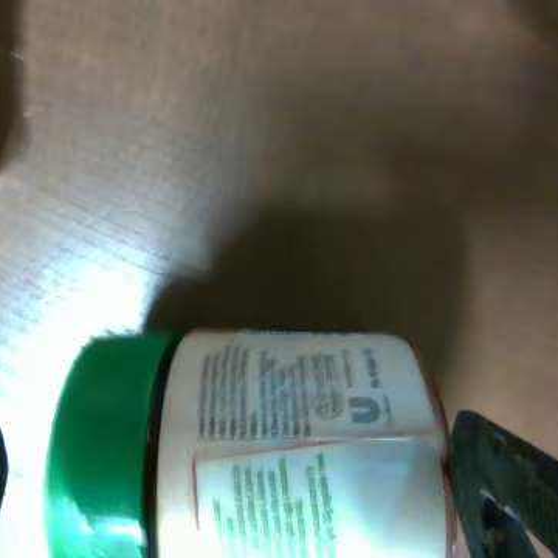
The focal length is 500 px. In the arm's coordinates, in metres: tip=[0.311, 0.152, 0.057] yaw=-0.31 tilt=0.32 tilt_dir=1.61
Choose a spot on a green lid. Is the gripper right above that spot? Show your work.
Green lid: pixel (99, 442)
Spot straight below the gripper: (216, 461)
Error right in the picture: about -0.025 m
Error up in the picture: about -0.001 m
Picture right, in the arm's axes = (cos(yaw), sin(yaw)) = (cos(-0.31), sin(-0.31)) = (0.952, -0.305)
Picture up, in the arm's axes = (-sin(yaw), cos(yaw)) = (0.305, 0.952)
Move = error right * picture right + error up * picture up = -0.025 * (0.952, -0.305) + (-0.001) * (0.305, 0.952) = (-0.024, 0.007) m
Target = tip + move = (0.311, 0.152) + (-0.024, 0.007) = (0.287, 0.159) m
Length of the move = sqrt((-0.024)^2 + 0.007^2) = 0.025 m
Lined up (within 0.02 m)? 0.025 >= 0.02, so no
